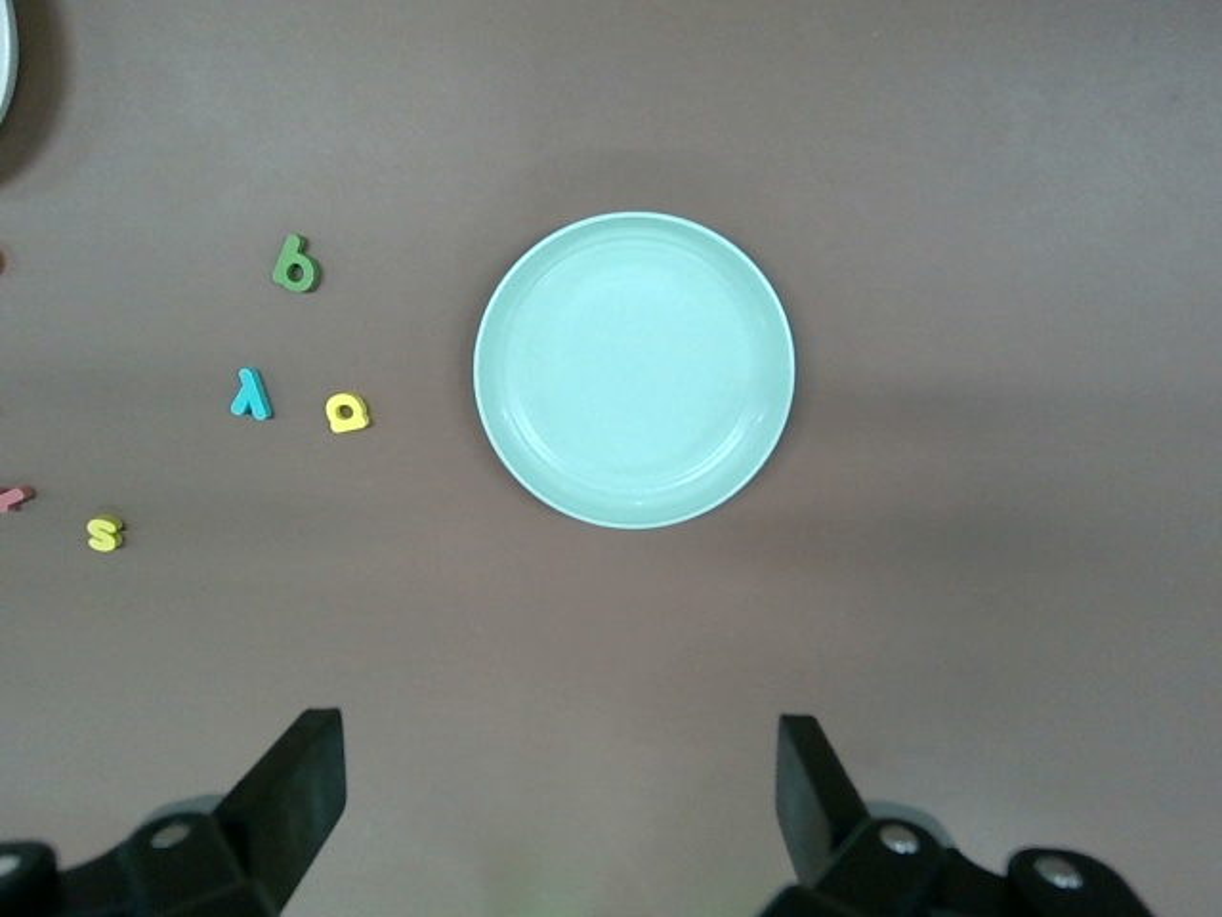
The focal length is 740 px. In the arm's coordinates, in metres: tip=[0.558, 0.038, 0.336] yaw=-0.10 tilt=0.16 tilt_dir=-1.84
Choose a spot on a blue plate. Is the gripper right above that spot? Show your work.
Blue plate: pixel (634, 344)
Spot straight below the gripper: (607, 416)
Gap right in the picture ≈ 0.017 m
Gap up in the picture ≈ 0.047 m
Picture right, in the arm's axes = (cos(yaw), sin(yaw)) = (cos(-0.10), sin(-0.10)) = (0.995, -0.100)
Picture up, in the arm's axes = (-sin(yaw), cos(yaw)) = (0.100, 0.995)
Move = gap right * picture right + gap up * picture up = 0.017 * (0.995, -0.100) + 0.047 * (0.100, 0.995) = (0.022, 0.045) m
Target = tip + move = (0.558, 0.038) + (0.022, 0.045) = (0.580, 0.083) m
Length of the move = sqrt(0.022^2 + 0.045^2) = 0.050 m
Lined up (within 0.02 m)? 0.050 >= 0.02, so no
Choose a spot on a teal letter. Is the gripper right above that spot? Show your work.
Teal letter: pixel (252, 400)
Spot straight below the gripper: (607, 416)
Gap right in the picture ≈ -0.234 m
Gap up in the picture ≈ 0.012 m
Picture right, in the arm's axes = (cos(yaw), sin(yaw)) = (cos(-0.10), sin(-0.10)) = (0.995, -0.100)
Picture up, in the arm's axes = (-sin(yaw), cos(yaw)) = (0.100, 0.995)
Move = gap right * picture right + gap up * picture up = -0.234 * (0.995, -0.100) + 0.012 * (0.100, 0.995) = (-0.232, 0.035) m
Target = tip + move = (0.558, 0.038) + (-0.232, 0.035) = (0.326, 0.073) m
Length of the move = sqrt((-0.232)^2 + 0.035^2) = 0.235 m
Lined up (within 0.02 m)? 0.235 >= 0.02, so no
